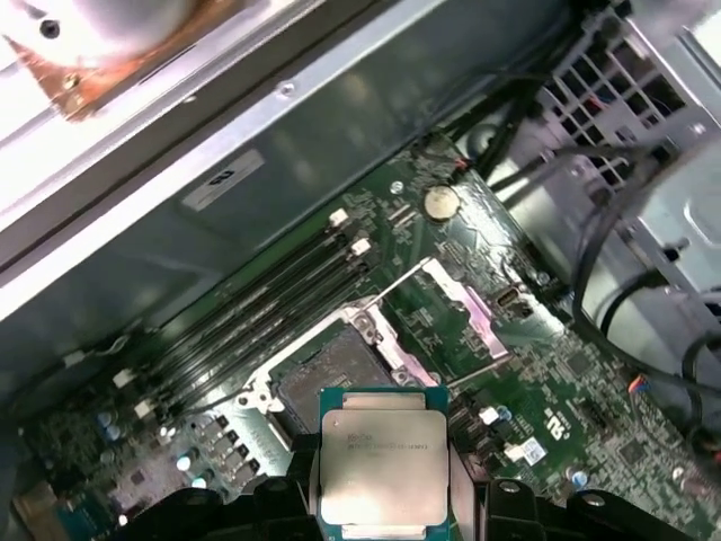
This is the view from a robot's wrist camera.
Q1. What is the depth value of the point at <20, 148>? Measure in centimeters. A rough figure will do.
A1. I'd say 29 cm.

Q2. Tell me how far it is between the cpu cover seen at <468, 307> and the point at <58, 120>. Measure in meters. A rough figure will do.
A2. Straight line: 0.29 m.

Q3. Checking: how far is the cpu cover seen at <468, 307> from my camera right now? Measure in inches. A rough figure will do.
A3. Approximately 10 in.

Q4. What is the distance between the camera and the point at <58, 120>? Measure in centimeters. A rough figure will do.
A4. The point at <58, 120> sits about 29 cm away.

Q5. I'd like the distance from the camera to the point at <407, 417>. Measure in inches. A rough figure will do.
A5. 6 in or so.

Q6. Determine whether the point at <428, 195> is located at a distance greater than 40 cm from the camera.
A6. no

